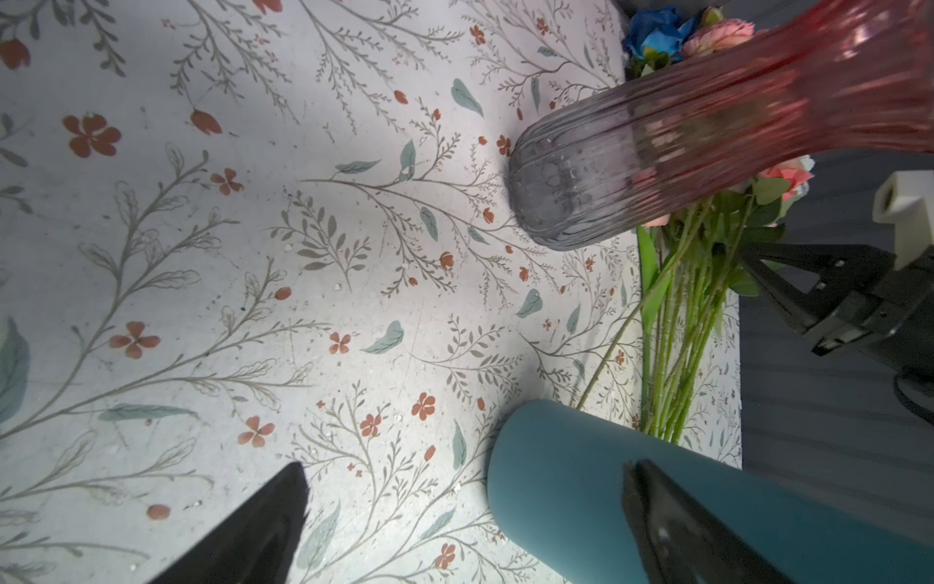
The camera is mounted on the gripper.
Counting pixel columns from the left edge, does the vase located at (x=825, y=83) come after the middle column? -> yes
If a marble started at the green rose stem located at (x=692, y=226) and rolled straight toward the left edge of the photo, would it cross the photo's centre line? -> yes
